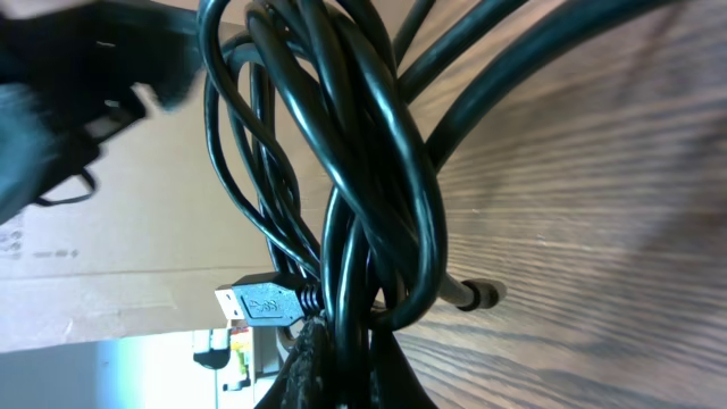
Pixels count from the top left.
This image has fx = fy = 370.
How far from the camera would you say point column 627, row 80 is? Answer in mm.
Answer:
Roughly 119 mm.
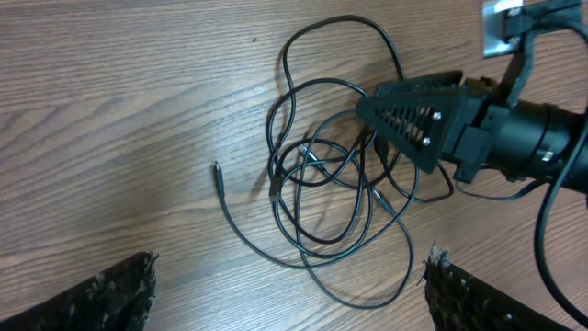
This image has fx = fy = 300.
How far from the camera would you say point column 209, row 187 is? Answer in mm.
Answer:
Roughly 319 mm.
